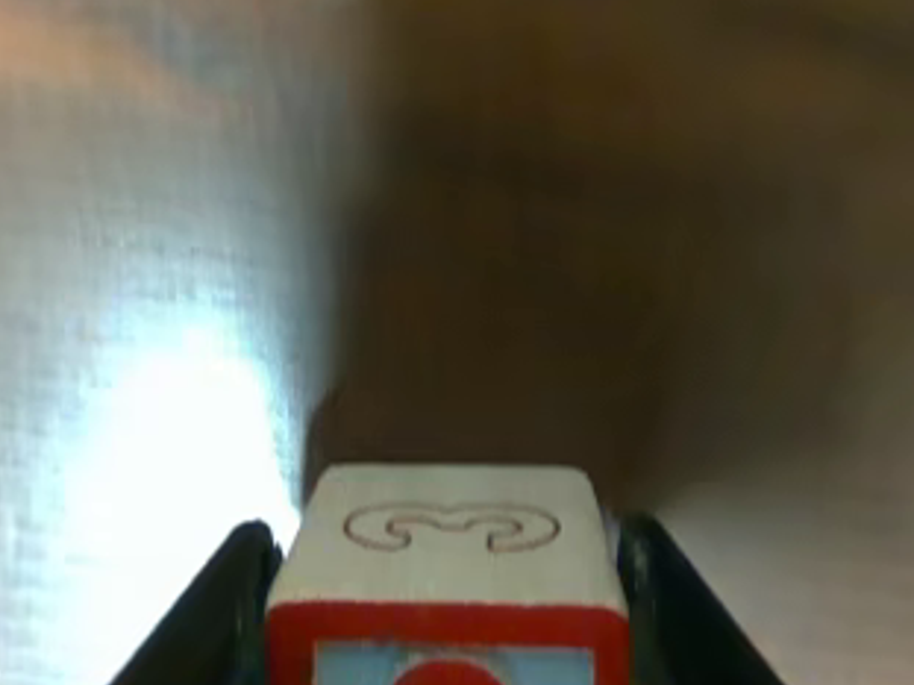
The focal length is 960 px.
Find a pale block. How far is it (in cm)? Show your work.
Location: (445, 615)
Endpoints: (268, 626), (627, 626)
Size in the image = 627 − 268 = 359 px
Actual size ≈ 2.7 cm
Distance from the camera = focal length × actual size / size in the image = 960 × 2.7 / 359 = 7.2 cm
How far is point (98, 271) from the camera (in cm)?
10.2
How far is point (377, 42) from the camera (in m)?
0.094
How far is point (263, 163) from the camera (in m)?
0.098
